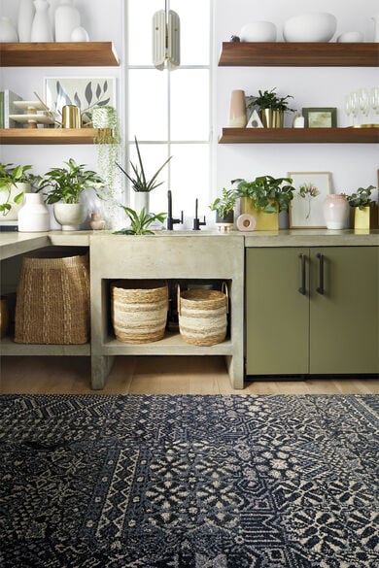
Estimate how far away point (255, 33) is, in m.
3.670
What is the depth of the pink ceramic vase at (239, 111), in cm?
377.9
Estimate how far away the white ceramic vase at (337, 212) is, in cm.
372.5
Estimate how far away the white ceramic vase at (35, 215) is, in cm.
350.8
